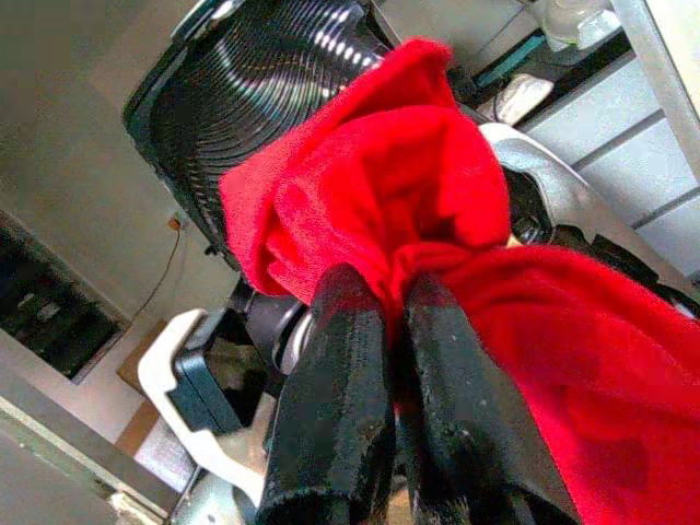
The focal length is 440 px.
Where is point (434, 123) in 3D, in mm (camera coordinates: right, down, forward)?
(19, -30, 99)

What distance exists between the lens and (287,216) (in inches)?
3.93

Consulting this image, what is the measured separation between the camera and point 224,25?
664mm

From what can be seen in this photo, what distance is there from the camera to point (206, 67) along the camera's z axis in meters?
0.702

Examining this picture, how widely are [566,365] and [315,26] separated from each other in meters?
0.649

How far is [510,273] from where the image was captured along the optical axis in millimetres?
110

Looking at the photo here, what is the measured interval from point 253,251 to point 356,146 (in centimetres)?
4.0

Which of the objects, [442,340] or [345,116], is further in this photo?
[345,116]

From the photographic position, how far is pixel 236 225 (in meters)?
0.122

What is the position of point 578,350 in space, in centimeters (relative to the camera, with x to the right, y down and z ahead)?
(5.1, 2.1, 10.0)

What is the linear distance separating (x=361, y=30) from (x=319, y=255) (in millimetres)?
609

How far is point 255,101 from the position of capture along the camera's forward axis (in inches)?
27.64

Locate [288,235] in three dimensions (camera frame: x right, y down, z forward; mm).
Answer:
(-15, -5, 105)

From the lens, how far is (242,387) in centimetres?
17.7

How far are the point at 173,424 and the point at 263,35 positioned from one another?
2.115 ft

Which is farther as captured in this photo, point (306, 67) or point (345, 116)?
point (306, 67)

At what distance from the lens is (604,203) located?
0.477m

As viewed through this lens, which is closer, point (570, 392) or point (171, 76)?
point (570, 392)

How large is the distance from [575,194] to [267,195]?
1.454 feet

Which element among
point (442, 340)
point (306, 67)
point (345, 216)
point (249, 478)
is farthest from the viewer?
point (306, 67)

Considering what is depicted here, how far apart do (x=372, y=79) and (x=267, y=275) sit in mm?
56

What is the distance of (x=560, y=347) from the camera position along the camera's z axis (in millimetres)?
100

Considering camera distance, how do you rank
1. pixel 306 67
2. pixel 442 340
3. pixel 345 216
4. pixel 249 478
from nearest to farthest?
1. pixel 442 340
2. pixel 345 216
3. pixel 249 478
4. pixel 306 67
